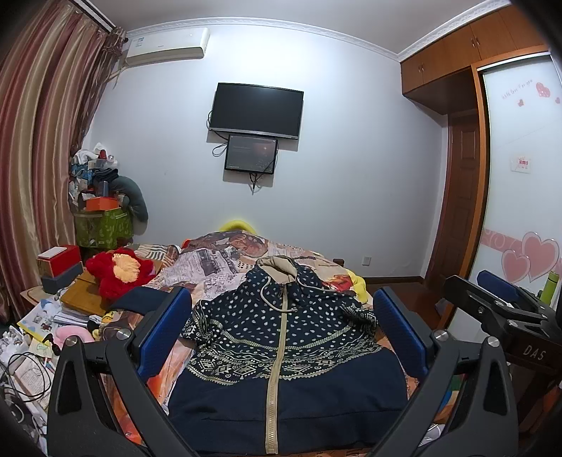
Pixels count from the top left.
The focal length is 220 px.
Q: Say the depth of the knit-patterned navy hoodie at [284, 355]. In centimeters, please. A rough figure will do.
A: 40
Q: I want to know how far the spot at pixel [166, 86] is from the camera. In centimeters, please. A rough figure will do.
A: 147
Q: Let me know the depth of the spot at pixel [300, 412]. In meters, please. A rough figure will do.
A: 0.22
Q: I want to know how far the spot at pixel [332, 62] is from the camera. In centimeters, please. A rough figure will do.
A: 161
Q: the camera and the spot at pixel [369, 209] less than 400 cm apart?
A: Yes.
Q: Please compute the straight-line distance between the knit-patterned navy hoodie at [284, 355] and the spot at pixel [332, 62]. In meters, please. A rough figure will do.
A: 2.26
